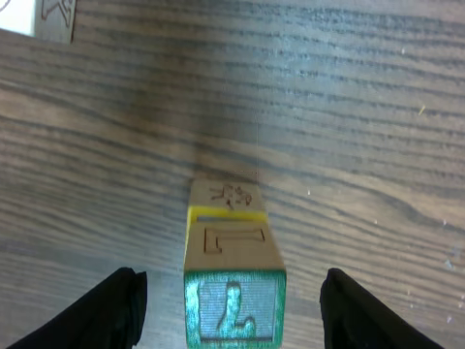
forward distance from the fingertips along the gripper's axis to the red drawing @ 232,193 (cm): 4.5
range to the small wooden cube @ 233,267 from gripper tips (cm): 1.1
